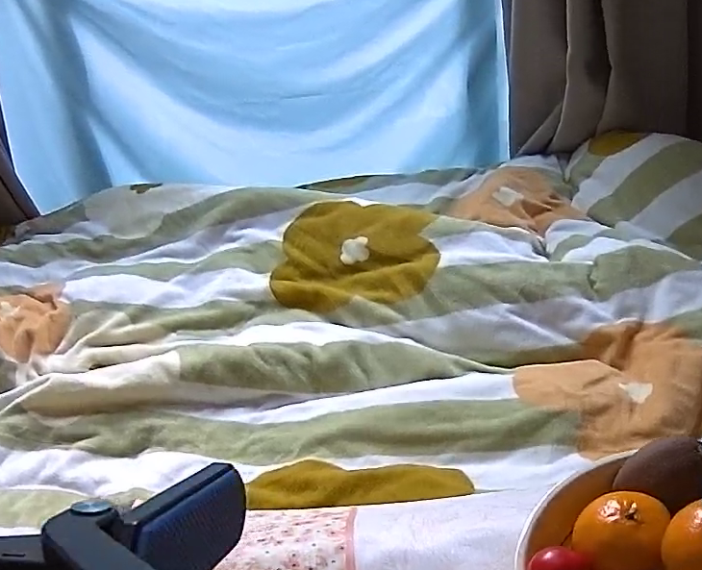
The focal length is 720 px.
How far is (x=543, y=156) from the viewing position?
141.0 cm

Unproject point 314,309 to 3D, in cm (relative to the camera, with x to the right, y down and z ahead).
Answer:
(-5.2, 3.4, 103.5)

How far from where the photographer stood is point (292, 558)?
1.469 ft

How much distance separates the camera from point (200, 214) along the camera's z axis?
1266 mm

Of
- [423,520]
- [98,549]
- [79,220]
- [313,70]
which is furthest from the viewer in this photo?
[313,70]

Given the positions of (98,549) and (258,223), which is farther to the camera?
(258,223)

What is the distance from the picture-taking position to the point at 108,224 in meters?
1.360

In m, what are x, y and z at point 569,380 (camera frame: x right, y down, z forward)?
(0.259, 0.114, 0.821)

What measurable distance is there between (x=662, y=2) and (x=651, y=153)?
1.021ft

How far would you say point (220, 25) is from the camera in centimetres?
150.4

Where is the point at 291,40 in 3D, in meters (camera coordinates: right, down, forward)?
(-0.143, -0.538, 1.526)

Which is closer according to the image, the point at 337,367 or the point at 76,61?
the point at 337,367

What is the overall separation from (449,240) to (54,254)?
0.773 m

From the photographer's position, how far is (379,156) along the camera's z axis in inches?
63.90

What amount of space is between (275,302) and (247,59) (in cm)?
72.0

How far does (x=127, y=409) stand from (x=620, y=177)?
2.996 feet

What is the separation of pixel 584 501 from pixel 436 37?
1297mm

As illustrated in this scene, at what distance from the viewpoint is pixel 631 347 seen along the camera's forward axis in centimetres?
87.5

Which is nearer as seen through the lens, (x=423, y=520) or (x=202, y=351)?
(x=423, y=520)

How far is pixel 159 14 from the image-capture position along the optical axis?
1.484m

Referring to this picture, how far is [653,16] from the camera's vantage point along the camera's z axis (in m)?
1.205

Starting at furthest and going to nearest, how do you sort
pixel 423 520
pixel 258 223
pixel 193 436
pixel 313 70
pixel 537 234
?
1. pixel 313 70
2. pixel 258 223
3. pixel 537 234
4. pixel 193 436
5. pixel 423 520
